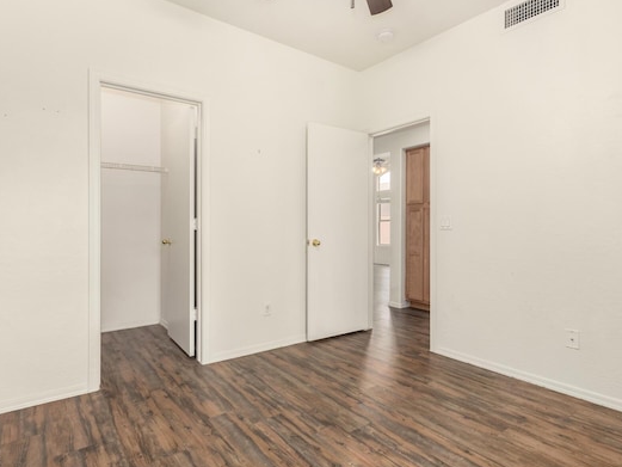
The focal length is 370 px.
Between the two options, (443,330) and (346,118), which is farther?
(346,118)

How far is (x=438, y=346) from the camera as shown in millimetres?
3357

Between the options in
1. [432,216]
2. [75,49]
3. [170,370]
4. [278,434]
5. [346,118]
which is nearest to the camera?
[278,434]

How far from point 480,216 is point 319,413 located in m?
1.99

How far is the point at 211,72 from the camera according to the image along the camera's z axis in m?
3.06

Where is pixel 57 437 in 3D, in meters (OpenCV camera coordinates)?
(-1.37, 1.10, 1.96)

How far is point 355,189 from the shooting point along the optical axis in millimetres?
3943

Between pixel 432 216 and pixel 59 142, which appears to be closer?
pixel 59 142

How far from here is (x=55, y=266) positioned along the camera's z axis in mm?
2367

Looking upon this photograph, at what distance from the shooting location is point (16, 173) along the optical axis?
7.31 ft

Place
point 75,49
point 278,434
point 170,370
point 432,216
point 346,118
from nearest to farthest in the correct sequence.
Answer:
1. point 278,434
2. point 75,49
3. point 170,370
4. point 432,216
5. point 346,118

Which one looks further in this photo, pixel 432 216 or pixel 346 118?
pixel 346 118

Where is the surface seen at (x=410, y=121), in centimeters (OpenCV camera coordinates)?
(95, -109, 362)

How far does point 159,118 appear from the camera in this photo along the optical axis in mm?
4201

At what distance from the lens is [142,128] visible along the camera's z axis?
4.11 m

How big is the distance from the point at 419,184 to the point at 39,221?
13.8 feet

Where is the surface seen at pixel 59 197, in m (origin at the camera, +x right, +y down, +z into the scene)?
(-1.65, -0.24, 2.37)

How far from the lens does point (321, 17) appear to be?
3049 mm

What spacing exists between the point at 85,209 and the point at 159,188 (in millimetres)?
1797

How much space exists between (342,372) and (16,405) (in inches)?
85.5

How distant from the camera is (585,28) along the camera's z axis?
2.51m

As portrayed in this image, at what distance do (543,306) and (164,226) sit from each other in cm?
355

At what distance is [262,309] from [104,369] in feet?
4.39
